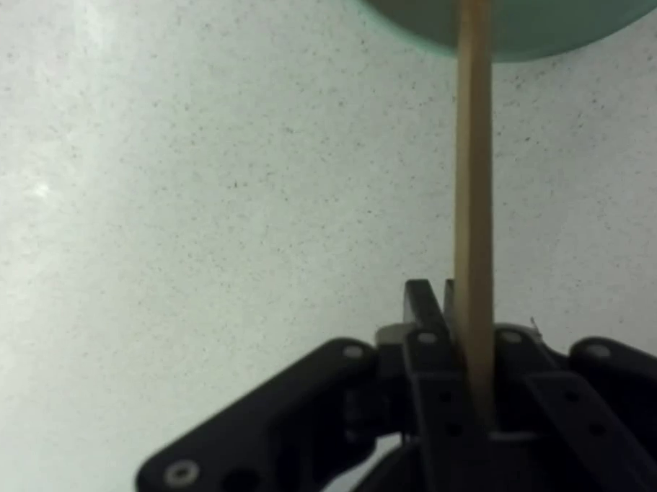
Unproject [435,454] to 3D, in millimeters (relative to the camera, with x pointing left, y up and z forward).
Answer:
(-16, -32, 81)

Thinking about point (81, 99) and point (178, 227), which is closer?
point (81, 99)

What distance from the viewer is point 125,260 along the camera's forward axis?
1.186 feet

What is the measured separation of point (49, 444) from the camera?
48.7 cm

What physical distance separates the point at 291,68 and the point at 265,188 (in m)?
0.077

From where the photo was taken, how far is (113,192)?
0.329 metres

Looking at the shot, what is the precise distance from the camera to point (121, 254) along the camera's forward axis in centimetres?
35.8

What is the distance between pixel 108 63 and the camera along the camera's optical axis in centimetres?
28.1

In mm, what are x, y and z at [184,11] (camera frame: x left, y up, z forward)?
(72, 118, 267)

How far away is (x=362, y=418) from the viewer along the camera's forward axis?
0.122 m

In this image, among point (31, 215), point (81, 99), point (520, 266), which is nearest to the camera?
point (81, 99)

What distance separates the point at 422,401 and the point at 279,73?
23.1 cm

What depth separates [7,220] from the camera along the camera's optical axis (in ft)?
1.114

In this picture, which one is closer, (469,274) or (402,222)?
(469,274)

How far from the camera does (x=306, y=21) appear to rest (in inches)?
10.68

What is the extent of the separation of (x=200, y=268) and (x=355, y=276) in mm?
109

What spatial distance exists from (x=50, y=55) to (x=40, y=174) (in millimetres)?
75

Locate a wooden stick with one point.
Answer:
(474, 166)
